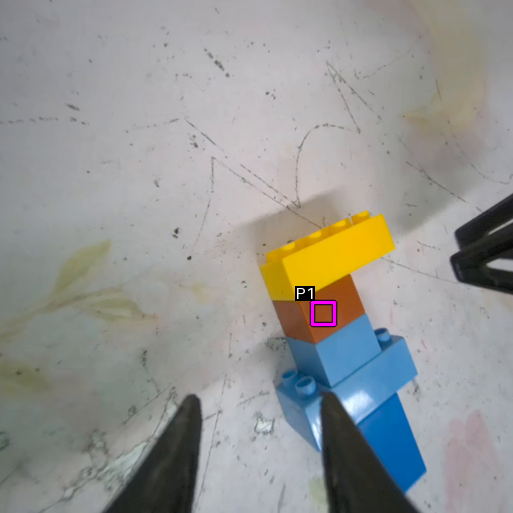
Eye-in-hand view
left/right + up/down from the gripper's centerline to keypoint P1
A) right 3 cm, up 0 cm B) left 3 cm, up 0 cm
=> A) right 3 cm, up 0 cm
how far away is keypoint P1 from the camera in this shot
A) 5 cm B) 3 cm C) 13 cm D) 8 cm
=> C) 13 cm
